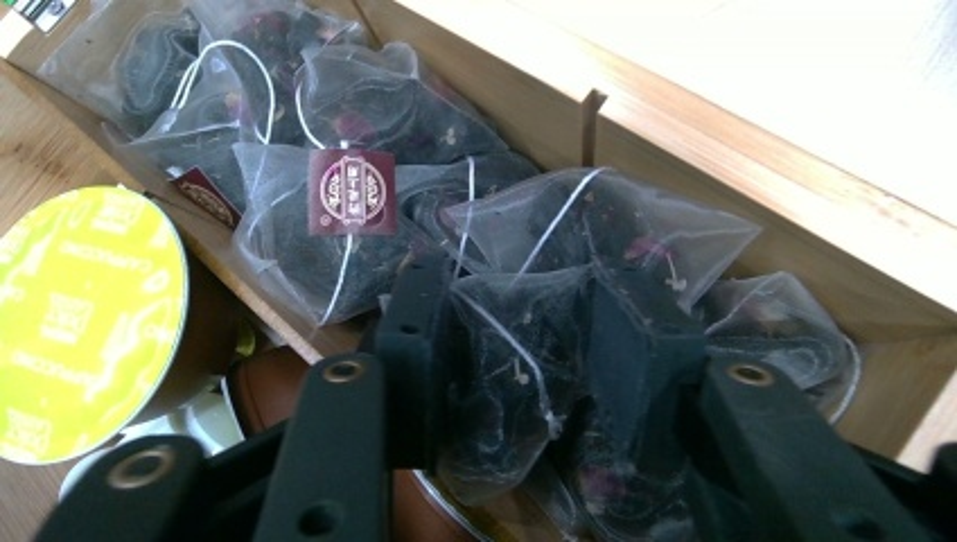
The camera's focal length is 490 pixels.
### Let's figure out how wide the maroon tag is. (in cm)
around 2.0cm

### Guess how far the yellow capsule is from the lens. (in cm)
around 9.2cm

